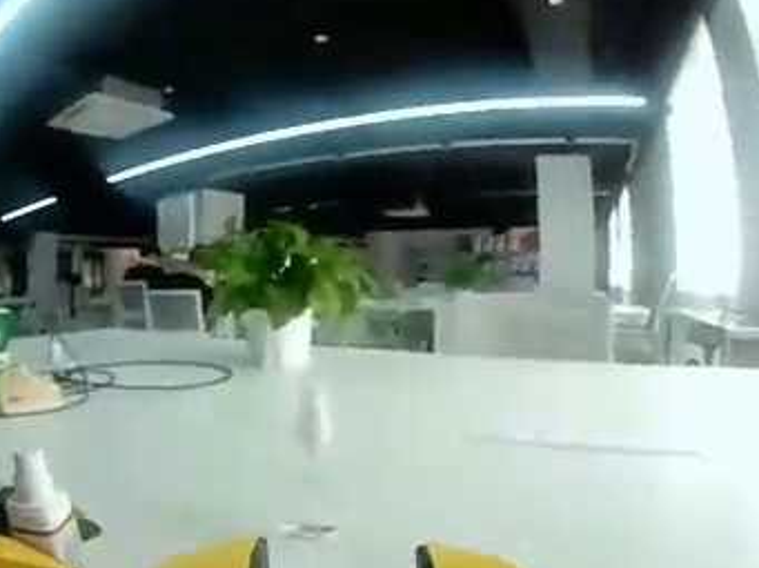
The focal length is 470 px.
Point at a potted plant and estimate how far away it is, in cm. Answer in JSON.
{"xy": [281, 272], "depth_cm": 92.4}
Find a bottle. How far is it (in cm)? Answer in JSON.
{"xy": [38, 511], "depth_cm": 15.8}
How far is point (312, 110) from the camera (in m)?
3.896
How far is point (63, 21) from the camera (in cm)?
217.2
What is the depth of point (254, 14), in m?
2.514
